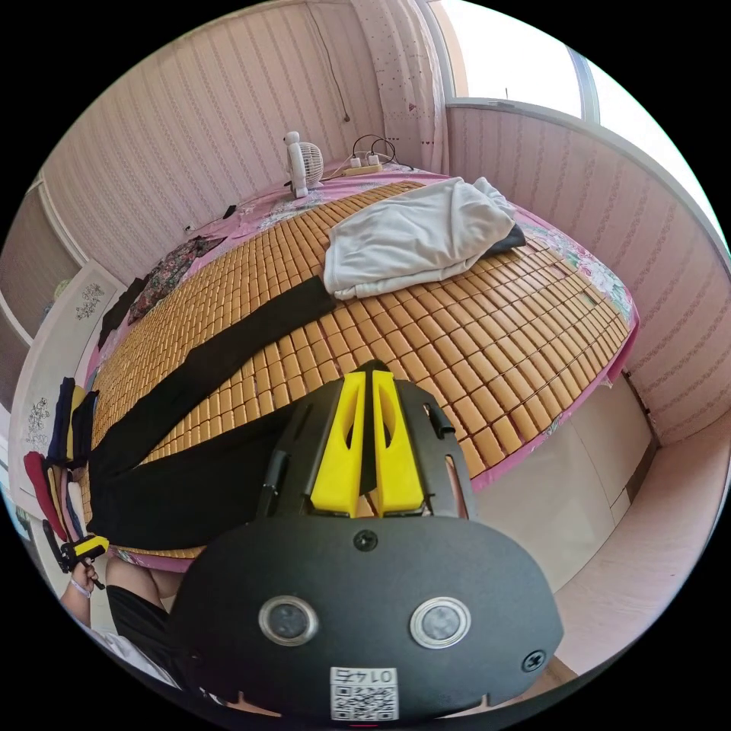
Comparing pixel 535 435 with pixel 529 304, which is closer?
pixel 535 435

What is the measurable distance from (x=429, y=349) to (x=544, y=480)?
74.2 centimetres

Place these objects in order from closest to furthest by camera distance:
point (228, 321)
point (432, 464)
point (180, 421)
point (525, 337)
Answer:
point (432, 464) → point (525, 337) → point (180, 421) → point (228, 321)

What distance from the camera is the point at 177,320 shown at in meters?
0.464

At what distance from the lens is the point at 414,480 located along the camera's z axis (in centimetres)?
6.3

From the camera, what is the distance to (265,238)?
0.566 metres

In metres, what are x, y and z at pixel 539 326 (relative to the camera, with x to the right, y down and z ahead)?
(0.250, -0.064, 0.244)

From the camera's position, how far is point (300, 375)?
0.284 meters

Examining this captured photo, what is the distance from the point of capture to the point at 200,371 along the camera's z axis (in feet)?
1.065

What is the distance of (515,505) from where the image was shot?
0.524 m

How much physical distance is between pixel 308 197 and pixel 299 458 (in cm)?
103.2

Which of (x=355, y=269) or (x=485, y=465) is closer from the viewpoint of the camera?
(x=485, y=465)

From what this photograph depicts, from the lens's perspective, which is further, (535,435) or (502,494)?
(502,494)

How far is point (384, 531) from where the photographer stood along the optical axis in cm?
4.5

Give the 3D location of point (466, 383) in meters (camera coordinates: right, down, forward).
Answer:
(0.116, 0.015, 0.231)

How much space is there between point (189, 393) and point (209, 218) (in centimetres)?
175.7

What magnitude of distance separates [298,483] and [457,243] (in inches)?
13.88

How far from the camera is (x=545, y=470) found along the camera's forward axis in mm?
549

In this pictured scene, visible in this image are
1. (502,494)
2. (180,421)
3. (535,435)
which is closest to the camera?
(535,435)

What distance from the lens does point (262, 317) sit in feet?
1.164

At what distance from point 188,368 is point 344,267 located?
0.359 metres

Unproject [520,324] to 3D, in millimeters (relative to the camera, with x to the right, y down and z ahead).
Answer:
(218, -66, 251)

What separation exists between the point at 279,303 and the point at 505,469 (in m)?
0.433
